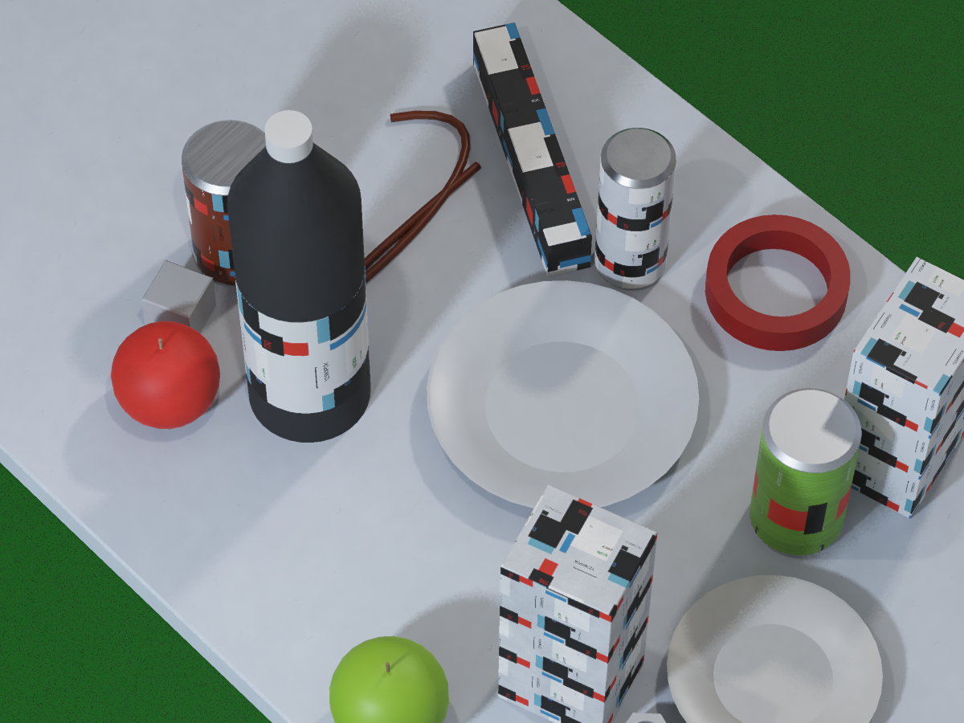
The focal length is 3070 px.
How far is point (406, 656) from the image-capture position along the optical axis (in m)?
2.009

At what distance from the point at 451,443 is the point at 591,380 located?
0.120 m

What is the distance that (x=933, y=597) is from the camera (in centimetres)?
211.5

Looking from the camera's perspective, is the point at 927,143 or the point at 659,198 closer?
the point at 659,198

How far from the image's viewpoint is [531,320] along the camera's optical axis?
222.4cm

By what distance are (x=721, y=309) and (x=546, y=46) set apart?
287 millimetres

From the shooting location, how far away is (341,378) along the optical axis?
6.969 ft

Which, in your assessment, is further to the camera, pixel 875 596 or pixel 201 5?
pixel 201 5

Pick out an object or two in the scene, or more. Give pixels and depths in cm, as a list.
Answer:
- can (634, 207): 216.1 cm

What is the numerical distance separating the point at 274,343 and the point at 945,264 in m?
1.409

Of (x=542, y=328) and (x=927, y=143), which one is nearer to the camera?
(x=542, y=328)

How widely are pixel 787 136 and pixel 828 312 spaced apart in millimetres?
1230

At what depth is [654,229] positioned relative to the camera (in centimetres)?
218.9

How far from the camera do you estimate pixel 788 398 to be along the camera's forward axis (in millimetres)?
2058

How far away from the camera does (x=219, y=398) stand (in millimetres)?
2200

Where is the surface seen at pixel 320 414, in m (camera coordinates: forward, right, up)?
(2.151, -0.114, -0.037)

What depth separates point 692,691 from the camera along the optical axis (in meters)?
2.062

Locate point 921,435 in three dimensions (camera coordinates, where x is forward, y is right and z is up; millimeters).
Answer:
(2060, 295, -50)
